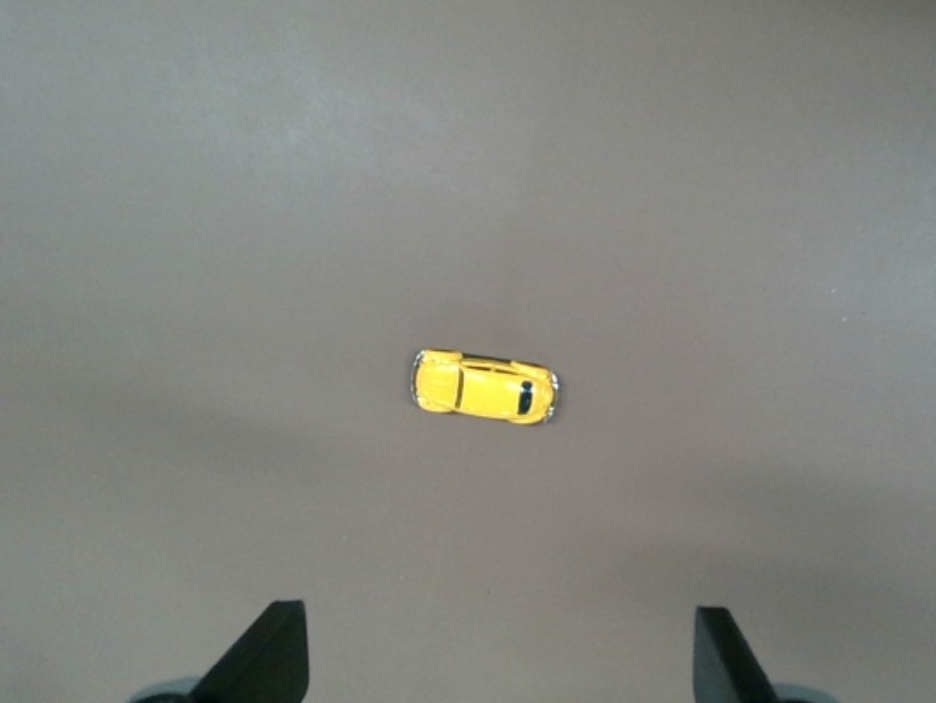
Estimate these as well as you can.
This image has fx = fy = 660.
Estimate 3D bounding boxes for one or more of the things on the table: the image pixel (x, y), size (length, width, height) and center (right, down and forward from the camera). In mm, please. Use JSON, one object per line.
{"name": "yellow toy car", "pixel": [442, 381], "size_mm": [111, 45, 35], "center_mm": [13, 26, 509]}

